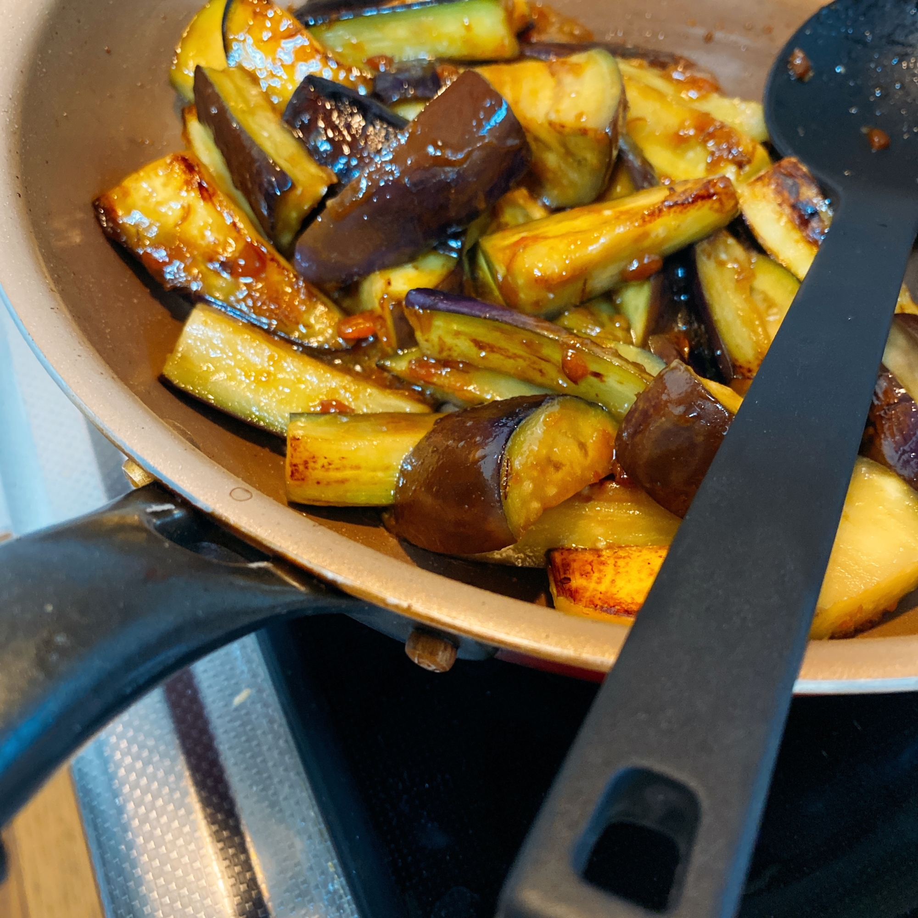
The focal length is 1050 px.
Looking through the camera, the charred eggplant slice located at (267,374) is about 0.24 metres away.
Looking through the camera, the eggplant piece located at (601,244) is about 0.25 metres away.
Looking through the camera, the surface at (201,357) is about 0.24 metres away.
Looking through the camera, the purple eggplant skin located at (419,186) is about 0.24 metres away.
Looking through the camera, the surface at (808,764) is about 0.24 metres away.
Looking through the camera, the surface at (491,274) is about 0.25 metres away.
